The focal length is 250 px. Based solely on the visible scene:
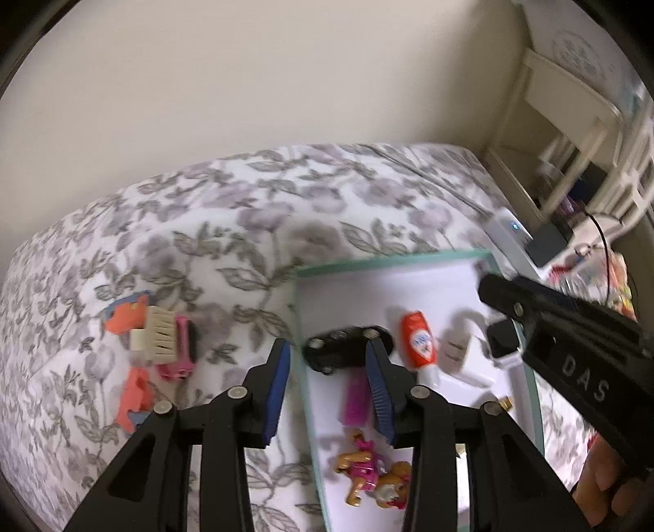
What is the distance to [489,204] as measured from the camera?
335mm

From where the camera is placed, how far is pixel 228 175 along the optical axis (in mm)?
337

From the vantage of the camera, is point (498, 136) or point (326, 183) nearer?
point (326, 183)

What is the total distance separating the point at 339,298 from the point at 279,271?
7.0cm

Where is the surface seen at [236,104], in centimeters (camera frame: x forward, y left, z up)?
(30.1, 13.9, 27.4)

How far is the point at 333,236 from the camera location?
28.7 cm

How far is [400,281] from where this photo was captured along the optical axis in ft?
0.853

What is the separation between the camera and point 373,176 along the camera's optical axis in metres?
0.341

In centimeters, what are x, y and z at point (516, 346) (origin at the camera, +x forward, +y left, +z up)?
(17.8, -17.5, -6.0)

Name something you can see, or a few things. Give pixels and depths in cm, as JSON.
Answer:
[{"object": "black toy car", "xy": [347, 348], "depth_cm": 19.3}, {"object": "magenta comb", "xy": [355, 399], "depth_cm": 19.8}, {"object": "bristle brush", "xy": [161, 334], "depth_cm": 19.2}, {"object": "pink toy", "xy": [184, 348], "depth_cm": 20.5}]

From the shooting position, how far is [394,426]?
0.068m

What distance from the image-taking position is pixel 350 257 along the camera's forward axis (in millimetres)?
276

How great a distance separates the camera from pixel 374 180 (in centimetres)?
33.5

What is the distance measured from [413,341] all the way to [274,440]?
0.502 ft

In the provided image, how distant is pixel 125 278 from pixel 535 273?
0.543m

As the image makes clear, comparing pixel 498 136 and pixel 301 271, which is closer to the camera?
pixel 301 271

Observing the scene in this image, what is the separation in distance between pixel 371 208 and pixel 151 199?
13.54 inches

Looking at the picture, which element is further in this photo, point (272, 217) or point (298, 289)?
point (272, 217)
